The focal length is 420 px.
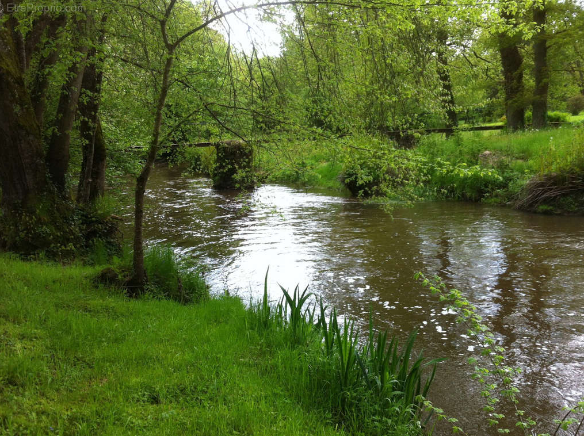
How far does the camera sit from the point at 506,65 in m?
19.9

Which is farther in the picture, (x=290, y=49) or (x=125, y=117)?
(x=125, y=117)

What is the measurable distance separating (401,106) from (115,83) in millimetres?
6021

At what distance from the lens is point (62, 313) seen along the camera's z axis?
14.9 feet

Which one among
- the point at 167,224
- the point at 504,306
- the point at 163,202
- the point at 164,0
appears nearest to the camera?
the point at 164,0

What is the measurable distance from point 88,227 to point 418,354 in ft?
22.2

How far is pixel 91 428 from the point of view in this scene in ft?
8.86

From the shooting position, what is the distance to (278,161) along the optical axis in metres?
5.69

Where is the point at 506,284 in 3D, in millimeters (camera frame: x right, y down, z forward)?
(3751, 1162, 7242)

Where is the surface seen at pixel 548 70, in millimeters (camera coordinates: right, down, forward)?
(11088, -6390, 17938)

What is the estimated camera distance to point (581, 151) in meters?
11.9

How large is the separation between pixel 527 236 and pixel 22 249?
10647 mm

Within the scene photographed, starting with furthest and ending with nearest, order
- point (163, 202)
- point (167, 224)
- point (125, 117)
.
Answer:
point (163, 202) → point (167, 224) → point (125, 117)

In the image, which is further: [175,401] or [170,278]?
[170,278]

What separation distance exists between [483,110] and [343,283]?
91.2 ft

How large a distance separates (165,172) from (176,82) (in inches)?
980

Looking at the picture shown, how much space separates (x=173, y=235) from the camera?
38.4ft

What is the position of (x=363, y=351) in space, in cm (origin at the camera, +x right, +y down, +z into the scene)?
(66, 123, 382)

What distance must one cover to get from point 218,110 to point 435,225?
8178 millimetres

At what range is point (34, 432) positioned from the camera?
2.59m

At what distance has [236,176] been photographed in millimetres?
6105

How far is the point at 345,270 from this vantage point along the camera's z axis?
850 centimetres

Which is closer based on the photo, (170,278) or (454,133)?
(170,278)
